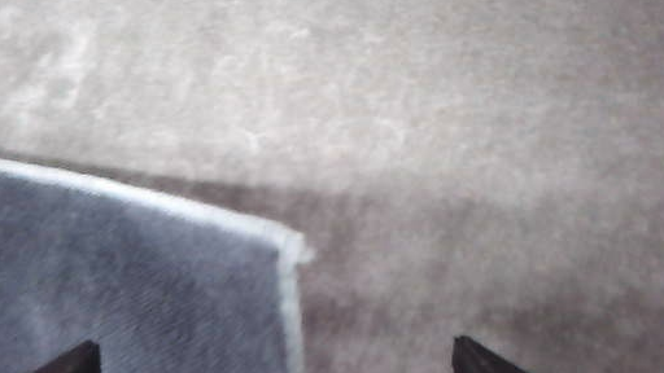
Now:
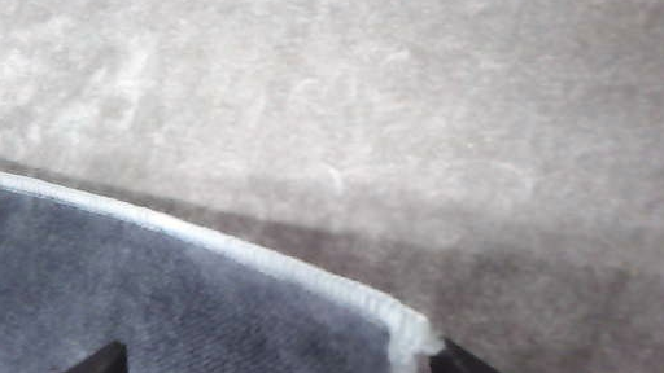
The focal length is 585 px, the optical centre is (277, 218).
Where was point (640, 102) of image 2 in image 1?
[483, 64]
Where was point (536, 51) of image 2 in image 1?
[407, 25]
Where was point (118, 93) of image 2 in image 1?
[63, 76]
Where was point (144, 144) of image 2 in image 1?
[87, 120]
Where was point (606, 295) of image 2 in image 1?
[457, 220]
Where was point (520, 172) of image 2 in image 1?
[394, 126]
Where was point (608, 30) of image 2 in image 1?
[461, 6]
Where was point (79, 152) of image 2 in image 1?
[29, 130]
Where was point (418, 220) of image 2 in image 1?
[317, 171]
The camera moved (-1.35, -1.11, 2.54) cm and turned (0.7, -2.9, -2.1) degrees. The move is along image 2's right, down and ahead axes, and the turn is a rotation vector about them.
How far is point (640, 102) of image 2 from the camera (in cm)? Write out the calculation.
In image 1: (483, 64)
Lens distortion: small
With the camera's turn undone = (483, 64) rotated by (-0.7, 2.9, 2.1) degrees = (522, 77)
Shift in x = 522 − 640 = -118 px
Pixels from centre = 522 − 277 = 245 px
Depth = (focal length × move right − pixels from centre × move ahead) ÷ shift = (585 × (-1.35) − 245 × 2.54) ÷ (-118) = (-789.75 − 622.3) ÷ (-118) = -1412.05 ÷ (-118) = 12.0 cm
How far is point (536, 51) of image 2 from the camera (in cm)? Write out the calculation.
In image 1: (407, 25)
Lens distortion: small
With the camera's turn undone = (407, 25) rotated by (-0.7, 2.9, 2.1) degrees = (445, 36)
Shift in x = 445 − 536 = -91 px
Pixels from centre = 445 − 277 = 168 px
Depth = (focal length × move right − pixels from centre × move ahead) ÷ shift = (585 × (-1.35) − 168 × 2.54) ÷ (-91) = (-789.75 − 426.72) ÷ (-91) = -1216.47 ÷ (-91) = 13.4 cm
